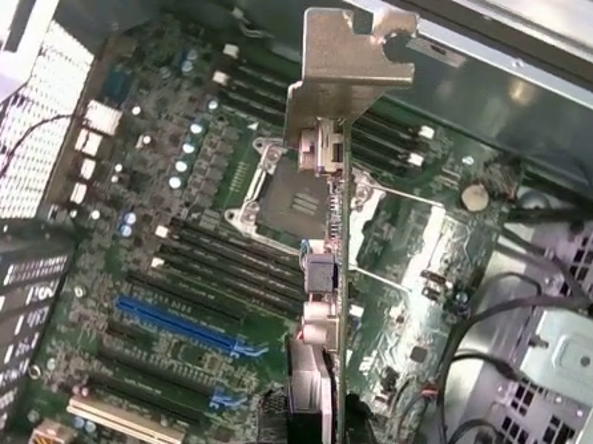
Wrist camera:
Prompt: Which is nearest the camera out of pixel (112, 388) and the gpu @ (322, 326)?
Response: gpu @ (322, 326)

